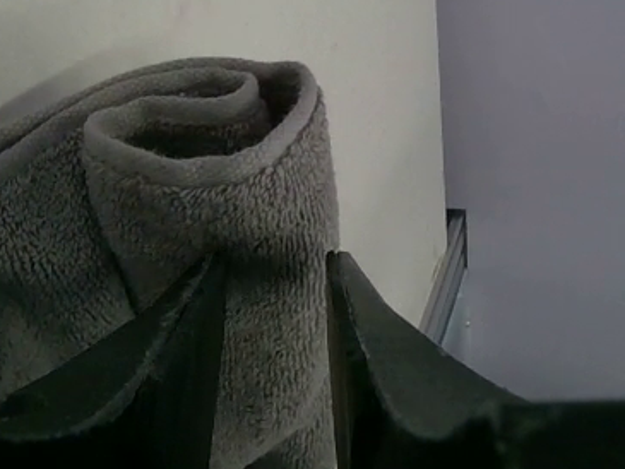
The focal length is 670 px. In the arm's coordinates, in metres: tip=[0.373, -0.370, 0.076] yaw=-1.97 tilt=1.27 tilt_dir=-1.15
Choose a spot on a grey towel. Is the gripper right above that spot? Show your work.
Grey towel: pixel (31, 240)
Where the gripper would land: (277, 257)
Error right in the image ≈ -0.021 m
Error up in the image ≈ 0.004 m
Image right, in the arm's axes = (cos(yaw), sin(yaw)) = (cos(-1.97), sin(-1.97)) = (-0.389, -0.921)
Image up, in the arm's axes = (-sin(yaw), cos(yaw)) = (0.921, -0.389)
Move = error right × image right + error up × image up = -0.021 × (-0.389, -0.921) + 0.004 × (0.921, -0.389) = (0.012, 0.018) m
Target = tip + move = (0.373, -0.370) + (0.012, 0.018) = (0.385, -0.352) m
Distance to move = √(0.012² + 0.018²) = 0.022 m
Lined up (within 0.02 m)? 0.022 ≥ 0.02, so no
